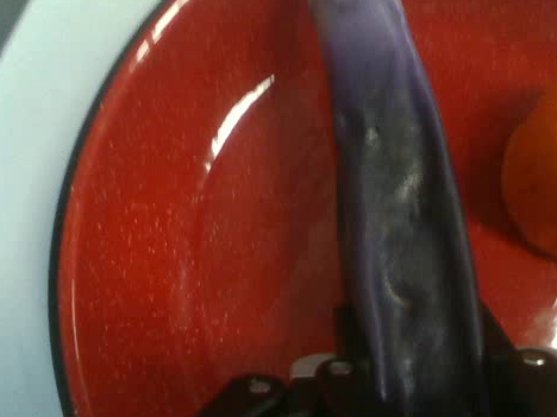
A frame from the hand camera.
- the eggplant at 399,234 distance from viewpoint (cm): 16.3
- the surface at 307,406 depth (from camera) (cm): 13.2
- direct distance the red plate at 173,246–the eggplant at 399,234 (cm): 8.5
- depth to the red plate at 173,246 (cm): 22.3
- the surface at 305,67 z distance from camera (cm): 23.8
